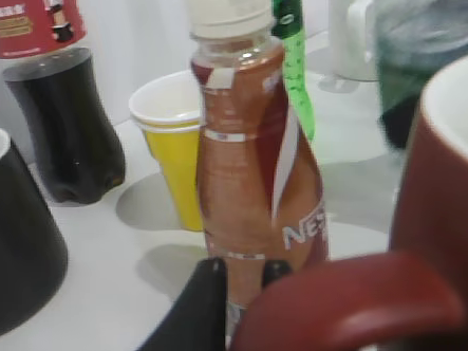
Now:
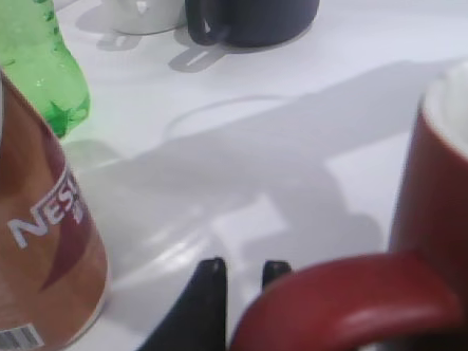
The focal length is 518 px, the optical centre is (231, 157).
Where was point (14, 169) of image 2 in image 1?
[294, 189]
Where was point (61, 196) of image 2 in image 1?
[318, 216]
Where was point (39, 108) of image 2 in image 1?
hidden
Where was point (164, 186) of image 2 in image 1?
[377, 223]
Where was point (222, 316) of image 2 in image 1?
on the gripper
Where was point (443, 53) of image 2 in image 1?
out of view
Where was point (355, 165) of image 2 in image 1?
out of view
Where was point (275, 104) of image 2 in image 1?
out of view
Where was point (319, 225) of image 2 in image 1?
out of view
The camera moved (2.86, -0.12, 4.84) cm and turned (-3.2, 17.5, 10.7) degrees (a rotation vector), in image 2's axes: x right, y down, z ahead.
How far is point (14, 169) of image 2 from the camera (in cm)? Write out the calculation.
Match in image 1: (294, 189)
Lens distortion: small
Without the rotation = (294, 189) rotated by (3.2, -17.5, -10.7) degrees = (137, 163)
Disparity in x = 137 - 14 = 123 px
Pixels from centre = 137 - 231 = -94 px
Depth = (focal length · move right - pixels from centre · move ahead) / disparity = (518 · 2.86 - (-94) · 4.84) / 123 = (1481.48 - (-454.96)) / 123 = 1936.44 / 123 = 15.7 cm
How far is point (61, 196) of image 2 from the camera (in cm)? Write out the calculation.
Match in image 1: (318, 216)
Lens distortion: small
Without the rotation = (318, 216) rotated by (3.2, -17.5, -10.7) degrees = (166, 184)
Disparity in x = 166 - 61 = 105 px
Pixels from centre = 166 - 231 = -65 px
Depth = (focal length · move right - pixels from centre · move ahead) / disparity = (518 · 2.86 - (-65) · 4.84) / 105 = (1481.48 - (-314.6)) / 105 = 1796.08 / 105 = 17.1 cm
